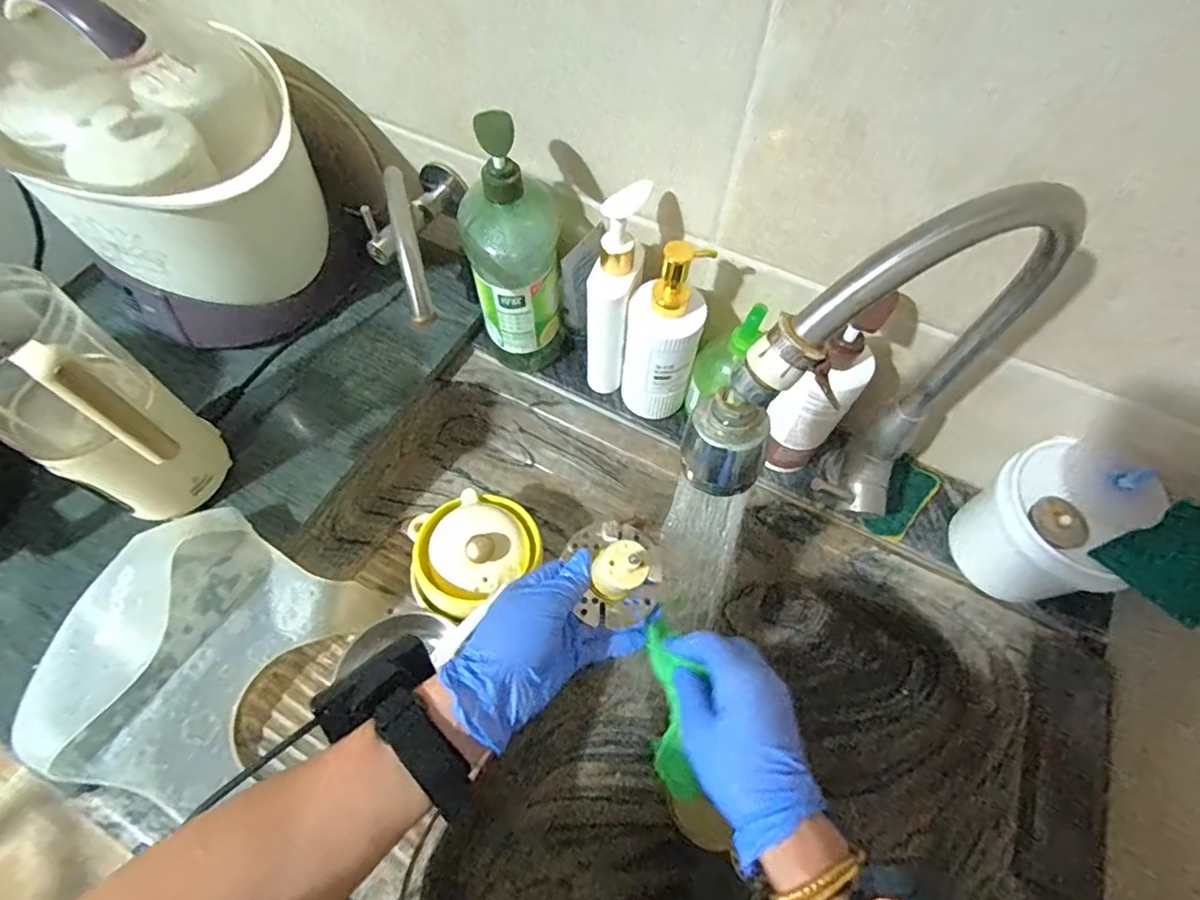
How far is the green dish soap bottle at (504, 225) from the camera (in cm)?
57.6
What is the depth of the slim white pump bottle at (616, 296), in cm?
57.5
